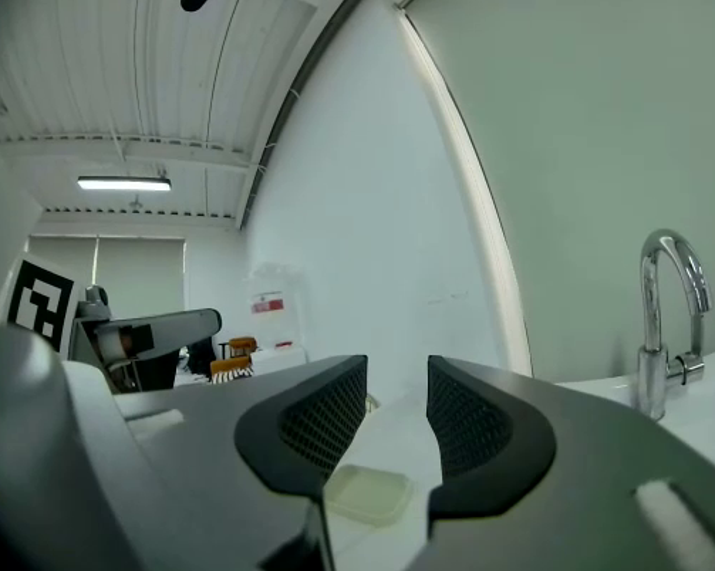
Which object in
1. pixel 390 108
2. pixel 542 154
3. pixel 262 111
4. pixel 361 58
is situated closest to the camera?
pixel 542 154

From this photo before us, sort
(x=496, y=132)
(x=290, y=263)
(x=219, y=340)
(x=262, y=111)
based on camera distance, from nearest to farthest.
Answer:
1. (x=496, y=132)
2. (x=290, y=263)
3. (x=262, y=111)
4. (x=219, y=340)

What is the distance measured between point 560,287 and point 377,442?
20.13 inches

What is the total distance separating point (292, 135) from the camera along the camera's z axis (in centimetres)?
138.0

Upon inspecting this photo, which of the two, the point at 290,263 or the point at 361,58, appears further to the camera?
the point at 290,263

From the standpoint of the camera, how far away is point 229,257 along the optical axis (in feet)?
10.96

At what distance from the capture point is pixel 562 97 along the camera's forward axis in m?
0.25

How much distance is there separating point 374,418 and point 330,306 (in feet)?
1.75

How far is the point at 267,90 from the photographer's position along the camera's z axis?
1.33 m

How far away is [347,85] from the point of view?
75.9 centimetres

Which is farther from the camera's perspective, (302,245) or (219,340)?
(219,340)

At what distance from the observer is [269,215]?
1.88m

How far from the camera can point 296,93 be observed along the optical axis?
4.243 feet

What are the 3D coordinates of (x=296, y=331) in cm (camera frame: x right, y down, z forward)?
(-33.9, 25.7, 120.5)

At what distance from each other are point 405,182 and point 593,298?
0.54m

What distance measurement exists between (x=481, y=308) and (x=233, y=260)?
3.75 m

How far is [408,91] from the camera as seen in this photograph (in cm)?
47.7

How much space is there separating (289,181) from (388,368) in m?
1.34

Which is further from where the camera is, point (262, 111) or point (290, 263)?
point (262, 111)

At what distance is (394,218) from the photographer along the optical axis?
0.57 m

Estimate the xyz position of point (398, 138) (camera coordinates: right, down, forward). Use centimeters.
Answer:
(10.7, -42.6, 53.0)

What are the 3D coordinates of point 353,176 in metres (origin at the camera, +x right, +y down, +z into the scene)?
(-0.025, -0.395, 0.731)

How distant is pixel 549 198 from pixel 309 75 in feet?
5.92
